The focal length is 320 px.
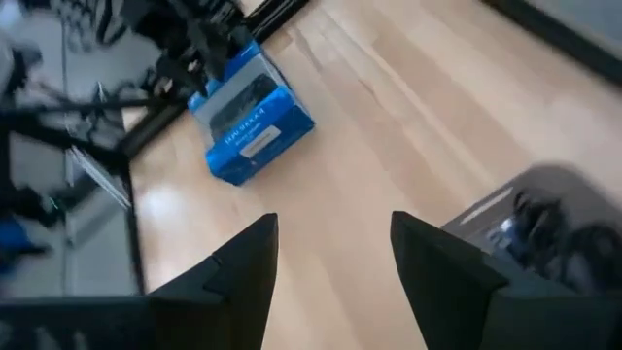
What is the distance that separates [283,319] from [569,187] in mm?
355

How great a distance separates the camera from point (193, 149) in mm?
640

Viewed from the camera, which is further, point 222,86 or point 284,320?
point 222,86

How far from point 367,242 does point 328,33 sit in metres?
0.37

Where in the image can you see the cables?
(558,228)

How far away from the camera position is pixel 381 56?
0.49m

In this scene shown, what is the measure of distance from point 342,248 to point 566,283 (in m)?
0.23

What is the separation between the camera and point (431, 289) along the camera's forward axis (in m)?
0.08

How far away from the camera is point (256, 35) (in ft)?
2.06

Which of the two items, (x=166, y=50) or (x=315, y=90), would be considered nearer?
(x=166, y=50)

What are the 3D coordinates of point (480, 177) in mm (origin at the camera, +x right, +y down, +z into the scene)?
(197, 2, 365)

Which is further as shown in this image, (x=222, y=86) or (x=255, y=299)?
(x=222, y=86)

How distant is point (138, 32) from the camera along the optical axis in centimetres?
40.2

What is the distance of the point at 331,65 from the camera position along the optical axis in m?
0.53

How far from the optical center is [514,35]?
1.296ft

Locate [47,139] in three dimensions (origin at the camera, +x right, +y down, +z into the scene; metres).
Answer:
(-0.525, -0.072, 0.623)

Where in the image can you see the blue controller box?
[251,111]

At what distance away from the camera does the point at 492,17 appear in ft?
1.37

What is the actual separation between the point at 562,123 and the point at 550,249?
0.508 ft
